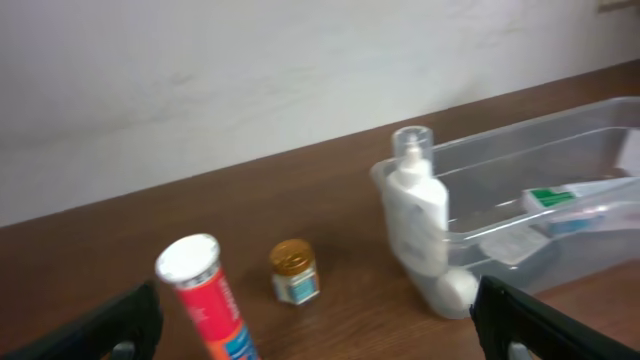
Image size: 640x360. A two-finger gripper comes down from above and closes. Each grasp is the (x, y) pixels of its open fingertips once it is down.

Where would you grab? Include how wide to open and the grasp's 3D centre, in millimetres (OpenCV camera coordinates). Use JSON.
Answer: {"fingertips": [[263, 286], [325, 266]], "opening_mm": 62, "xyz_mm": [-25, 92, 311]}

